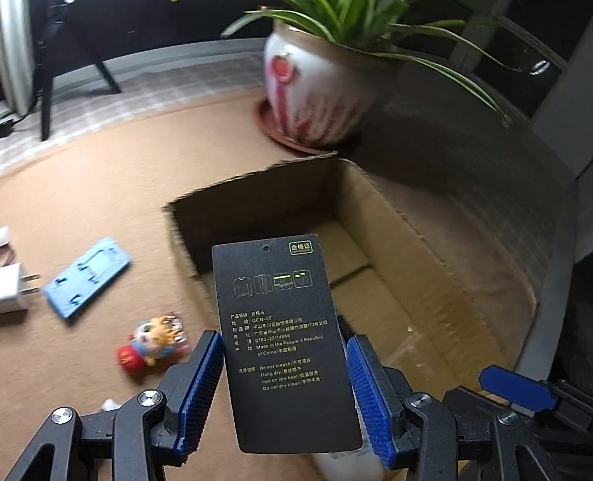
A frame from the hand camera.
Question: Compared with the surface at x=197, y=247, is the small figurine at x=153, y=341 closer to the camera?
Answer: Yes

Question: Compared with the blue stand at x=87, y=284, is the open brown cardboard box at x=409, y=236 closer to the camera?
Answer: No

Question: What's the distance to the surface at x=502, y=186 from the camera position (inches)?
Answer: 20.2 in

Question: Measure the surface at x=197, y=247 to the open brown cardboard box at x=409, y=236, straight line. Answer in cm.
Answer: 17.8 cm

